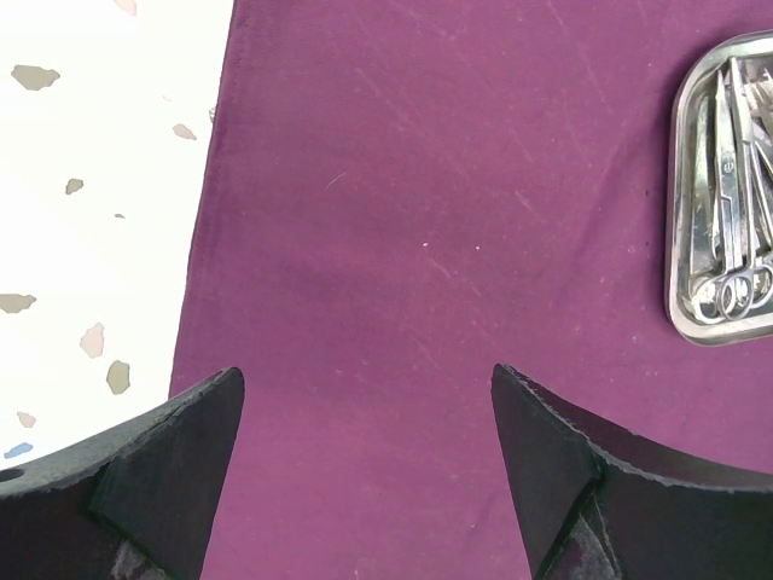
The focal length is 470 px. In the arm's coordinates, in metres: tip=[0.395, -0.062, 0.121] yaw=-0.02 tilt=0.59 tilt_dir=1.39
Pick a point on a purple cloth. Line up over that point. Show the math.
Purple cloth: pixel (433, 204)
Going straight down, the gripper lands at: (354, 290)
Error right in the picture ≈ 0.040 m
Error up in the picture ≈ 0.044 m
Picture right, in the arm's axes = (cos(yaw), sin(yaw)) = (cos(-0.02), sin(-0.02)) = (1.000, -0.020)
Picture up, in the arm's axes = (-sin(yaw), cos(yaw)) = (0.020, 1.000)
Move = error right * picture right + error up * picture up = 0.040 * (1.000, -0.020) + 0.044 * (0.020, 1.000) = (0.041, 0.043) m
Target = tip + move = (0.395, -0.062) + (0.041, 0.043) = (0.436, -0.019) m
Length of the move = sqrt(0.041^2 + 0.043^2) = 0.059 m
Already lined up (within 0.02 m)? 0.059 >= 0.02, so no
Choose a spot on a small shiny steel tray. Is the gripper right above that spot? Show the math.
Small shiny steel tray: pixel (720, 172)
Going straight down, the gripper lands at: (354, 290)
Error right in the picture ≈ 0.196 m
Error up in the picture ≈ 0.063 m
Picture right, in the arm's axes = (cos(yaw), sin(yaw)) = (cos(-0.02), sin(-0.02)) = (1.000, -0.020)
Picture up, in the arm's axes = (-sin(yaw), cos(yaw)) = (0.020, 1.000)
Move = error right * picture right + error up * picture up = 0.196 * (1.000, -0.020) + 0.063 * (0.020, 1.000) = (0.197, 0.059) m
Target = tip + move = (0.395, -0.062) + (0.197, 0.059) = (0.592, -0.003) m
Length of the move = sqrt(0.197^2 + 0.059^2) = 0.206 m
Lined up (within 0.02 m)? 0.206 >= 0.02, so no
